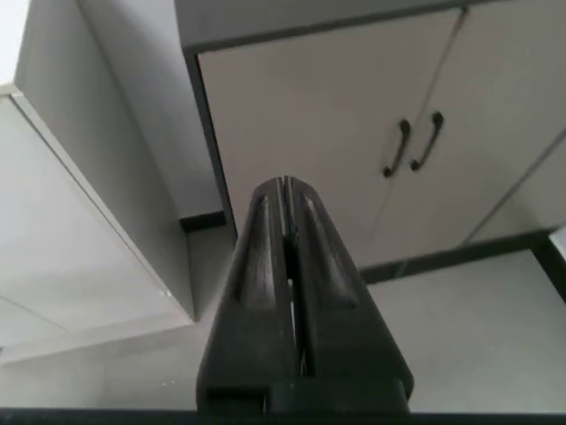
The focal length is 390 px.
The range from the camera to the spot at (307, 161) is 602 mm.
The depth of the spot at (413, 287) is 1173 mm.
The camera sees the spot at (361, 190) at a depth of 737 mm.
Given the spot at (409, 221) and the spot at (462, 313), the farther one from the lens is the spot at (462, 313).
